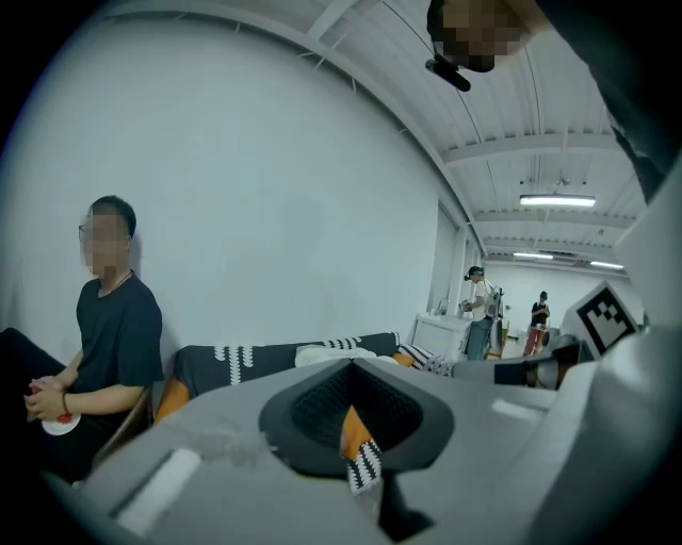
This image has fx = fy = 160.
Estimate how far from the lens point (438, 317) is.
172.9 cm
Please tell me whether point (261, 145) or point (323, 132) is farther from the camera.
point (323, 132)
what depth is point (240, 148) at
58.1 cm
Could you estimate how much farther point (404, 266) is from the camera than point (283, 149)?
74.4 cm
For the log: distance between point (323, 132) and point (435, 144)?
161.5 cm
Find the real distance, not the image one, between point (438, 317) and point (404, 266).
84.5 cm
